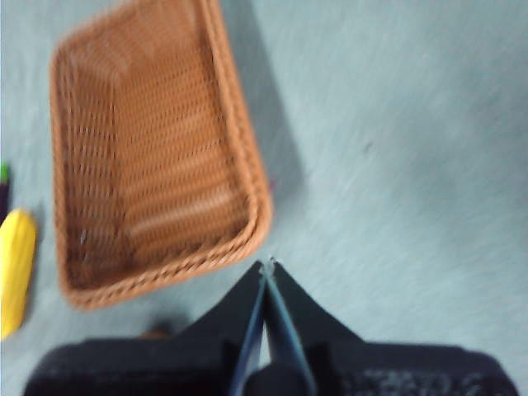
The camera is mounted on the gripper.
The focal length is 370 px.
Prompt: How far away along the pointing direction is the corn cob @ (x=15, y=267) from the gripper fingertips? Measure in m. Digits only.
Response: 0.213

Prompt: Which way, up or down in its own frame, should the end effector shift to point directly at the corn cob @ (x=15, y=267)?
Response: down

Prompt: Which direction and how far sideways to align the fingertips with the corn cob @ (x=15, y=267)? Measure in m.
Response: left by 0.259

